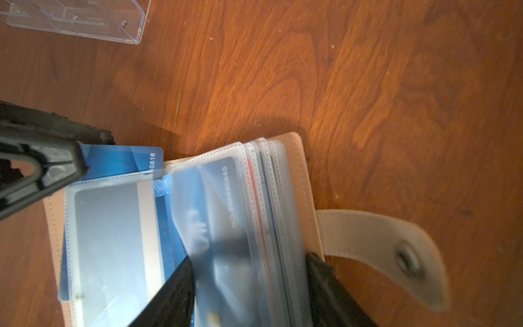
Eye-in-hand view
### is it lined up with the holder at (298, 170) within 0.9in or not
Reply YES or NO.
NO

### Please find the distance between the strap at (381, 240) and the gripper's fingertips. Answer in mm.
~62mm

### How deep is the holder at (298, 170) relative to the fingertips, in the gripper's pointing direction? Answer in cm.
~2.1cm

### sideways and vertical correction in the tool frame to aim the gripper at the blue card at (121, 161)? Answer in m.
left 0.074m, up 0.042m

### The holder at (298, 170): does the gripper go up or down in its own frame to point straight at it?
up

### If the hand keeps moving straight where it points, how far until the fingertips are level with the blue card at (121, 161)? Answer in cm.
~2.9cm

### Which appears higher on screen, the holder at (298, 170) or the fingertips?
the holder at (298, 170)

